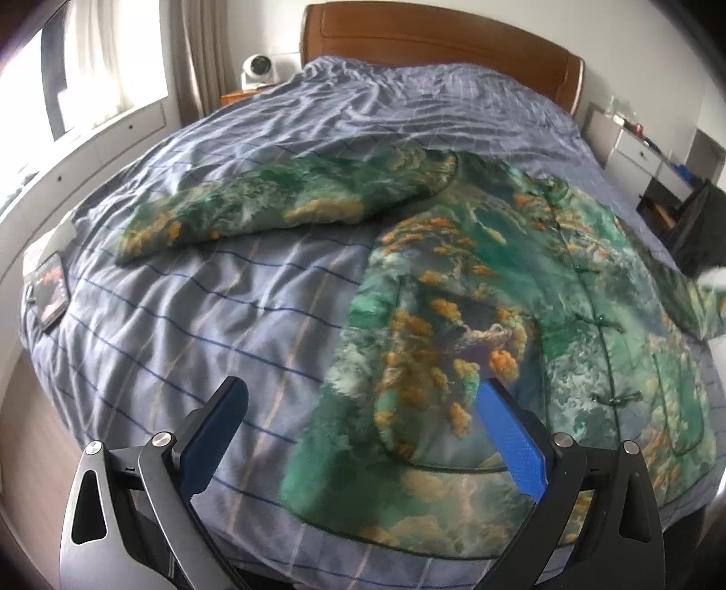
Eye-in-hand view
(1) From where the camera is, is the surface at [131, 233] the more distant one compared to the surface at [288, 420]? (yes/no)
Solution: yes
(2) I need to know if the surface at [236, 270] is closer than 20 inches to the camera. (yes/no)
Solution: yes
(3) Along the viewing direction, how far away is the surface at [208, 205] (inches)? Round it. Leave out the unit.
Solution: 11
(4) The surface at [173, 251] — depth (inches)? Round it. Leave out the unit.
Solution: 11
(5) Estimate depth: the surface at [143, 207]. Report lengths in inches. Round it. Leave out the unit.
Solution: 12
